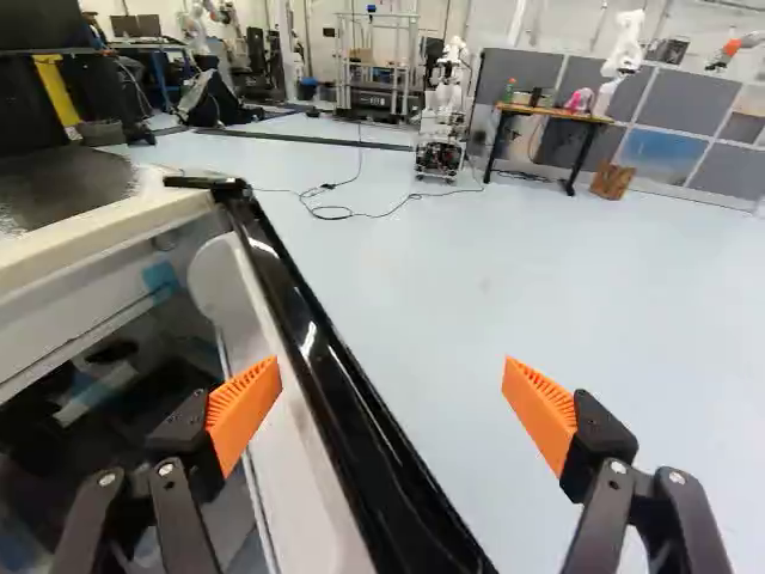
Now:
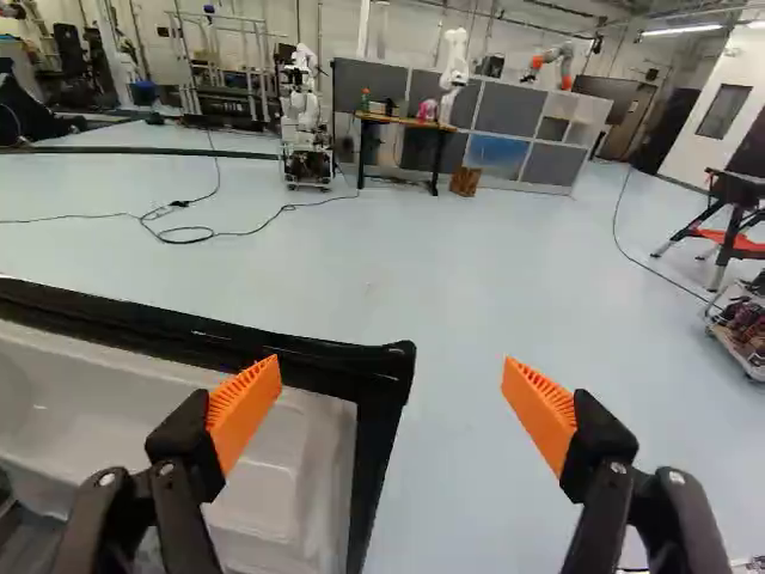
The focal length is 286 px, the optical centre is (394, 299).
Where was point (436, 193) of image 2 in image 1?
[573, 192]
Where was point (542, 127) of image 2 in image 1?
[728, 124]
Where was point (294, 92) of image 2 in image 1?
[441, 85]
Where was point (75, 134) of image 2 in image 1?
[256, 122]
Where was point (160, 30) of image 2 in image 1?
[326, 31]
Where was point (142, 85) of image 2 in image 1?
[306, 82]
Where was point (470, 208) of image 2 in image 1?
[613, 212]
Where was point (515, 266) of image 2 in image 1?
[666, 287]
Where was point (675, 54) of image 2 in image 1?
out of view
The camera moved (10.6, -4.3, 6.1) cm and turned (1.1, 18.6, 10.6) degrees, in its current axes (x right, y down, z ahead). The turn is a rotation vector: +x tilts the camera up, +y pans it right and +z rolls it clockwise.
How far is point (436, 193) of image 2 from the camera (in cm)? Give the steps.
Match in image 1: (573, 192)
Lens distortion: small
With the camera's turn undone = (573, 192) rotated by (-1.1, -18.6, -10.6) degrees = (444, 191)
Parallax in x = 444 − 436 = 8 px, too small to triangulate
Depth ≈ 350.9 cm
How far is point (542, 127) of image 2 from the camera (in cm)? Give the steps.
Match in image 1: (728, 124)
Lens distortion: too large to triangulate
Depth ≈ 366.6 cm
